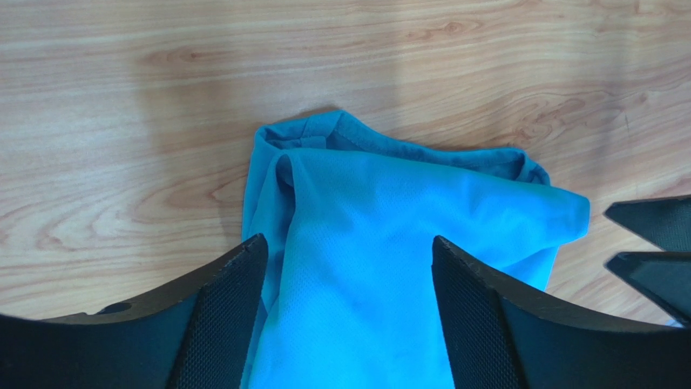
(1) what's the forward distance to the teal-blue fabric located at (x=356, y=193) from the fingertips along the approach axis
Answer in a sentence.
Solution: Along the gripper's pointing direction, the teal-blue fabric located at (x=356, y=193) lies ahead of the fingertips by 1.1 inches.
